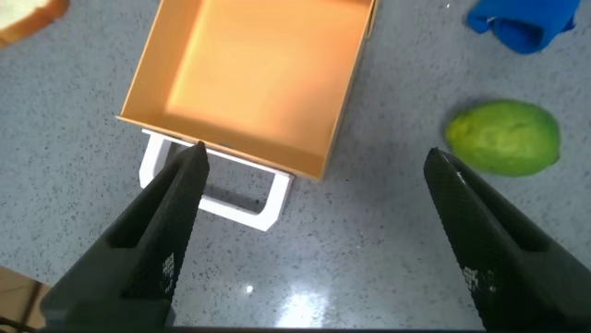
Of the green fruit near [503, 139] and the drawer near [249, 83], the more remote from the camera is the drawer.
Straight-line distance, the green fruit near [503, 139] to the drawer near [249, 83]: 24.3 centimetres.
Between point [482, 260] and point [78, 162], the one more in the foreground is point [482, 260].
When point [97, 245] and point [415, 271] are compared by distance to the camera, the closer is point [97, 245].
